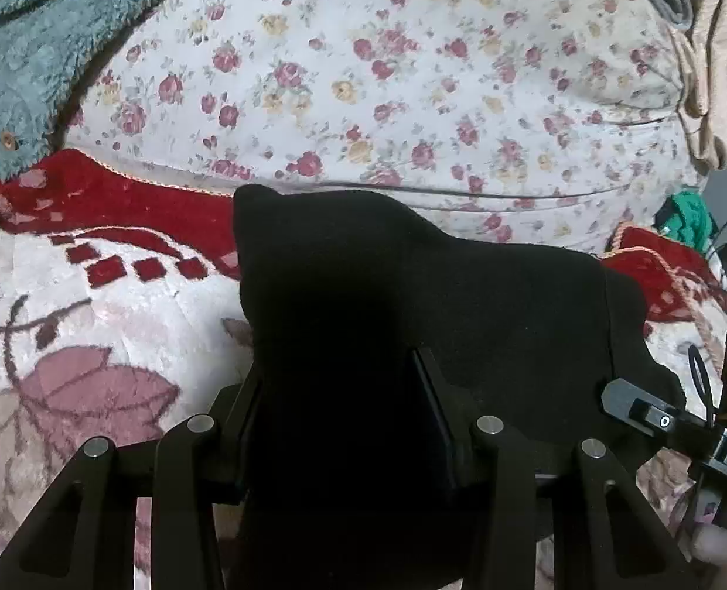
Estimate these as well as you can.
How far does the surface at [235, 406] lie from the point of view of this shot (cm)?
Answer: Approx. 8.8 centimetres
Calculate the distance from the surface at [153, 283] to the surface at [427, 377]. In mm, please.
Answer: Approx. 197 millimetres
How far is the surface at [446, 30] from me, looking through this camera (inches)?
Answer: Approx. 12.5 inches
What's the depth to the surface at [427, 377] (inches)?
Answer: Approx. 3.9 inches
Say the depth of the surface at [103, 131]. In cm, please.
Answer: Approx. 26.4 centimetres
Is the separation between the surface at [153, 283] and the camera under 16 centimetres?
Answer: No
